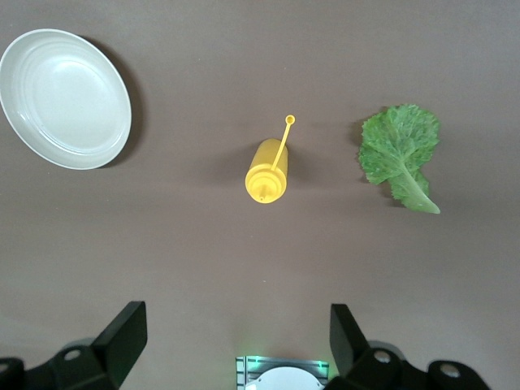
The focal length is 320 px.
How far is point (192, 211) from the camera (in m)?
0.54
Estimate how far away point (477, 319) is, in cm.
58.0
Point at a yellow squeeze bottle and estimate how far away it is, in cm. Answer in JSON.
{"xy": [266, 178], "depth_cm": 34.5}
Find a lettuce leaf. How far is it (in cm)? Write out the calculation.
Location: (401, 134)
Endpoints: (399, 106), (399, 199)
Size in the image = 199 - 106 = 93 px
Real size ≈ 13.7 cm
Depth = focal length * real size / size in the image = 320 * 13.7 / 93 = 47.1 cm
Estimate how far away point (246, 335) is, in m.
0.64
